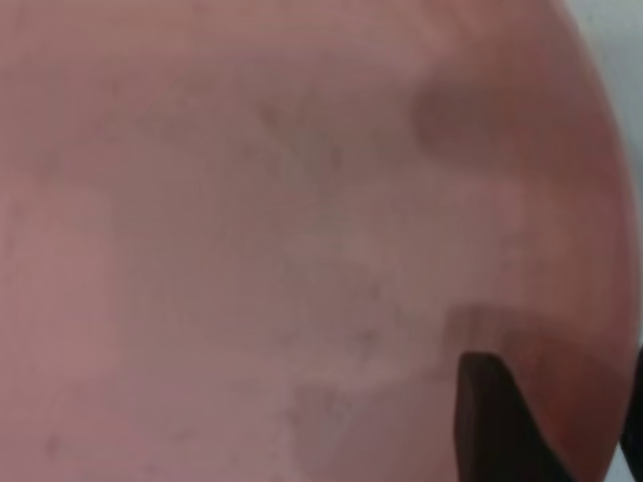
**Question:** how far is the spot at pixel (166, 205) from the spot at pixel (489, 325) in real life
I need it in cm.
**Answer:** Approximately 7.5 centimeters.

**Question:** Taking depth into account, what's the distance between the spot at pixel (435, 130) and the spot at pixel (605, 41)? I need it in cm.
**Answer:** Approximately 4.0 centimeters.

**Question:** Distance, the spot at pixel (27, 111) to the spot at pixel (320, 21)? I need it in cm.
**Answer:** Approximately 7.0 centimeters.

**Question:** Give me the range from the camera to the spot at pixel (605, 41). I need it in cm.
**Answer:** Approximately 12.9 centimeters.

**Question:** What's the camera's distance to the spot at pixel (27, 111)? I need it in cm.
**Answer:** Approximately 14.1 centimeters.

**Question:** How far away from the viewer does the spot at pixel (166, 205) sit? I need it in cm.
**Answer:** Approximately 13.7 centimeters.

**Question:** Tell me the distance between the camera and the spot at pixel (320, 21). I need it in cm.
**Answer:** Approximately 12.9 centimeters.

